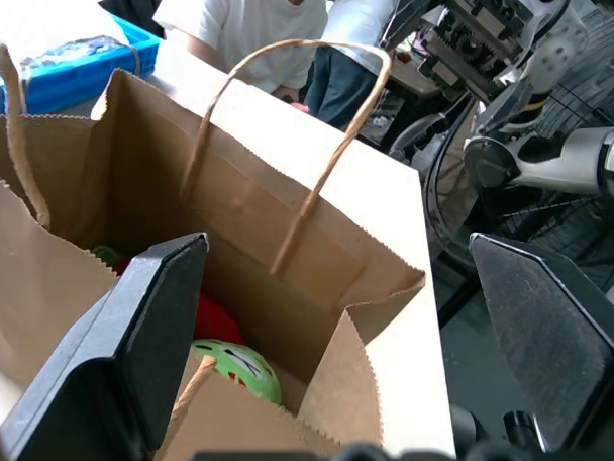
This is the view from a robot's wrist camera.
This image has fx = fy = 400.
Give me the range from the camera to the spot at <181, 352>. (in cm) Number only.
8.6

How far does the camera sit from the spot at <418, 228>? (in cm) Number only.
61.0

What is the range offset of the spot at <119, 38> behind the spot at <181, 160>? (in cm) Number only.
26.7

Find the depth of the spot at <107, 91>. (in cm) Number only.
25.9

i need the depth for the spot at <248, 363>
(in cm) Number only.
26.0

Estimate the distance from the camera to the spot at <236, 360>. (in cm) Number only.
25.6

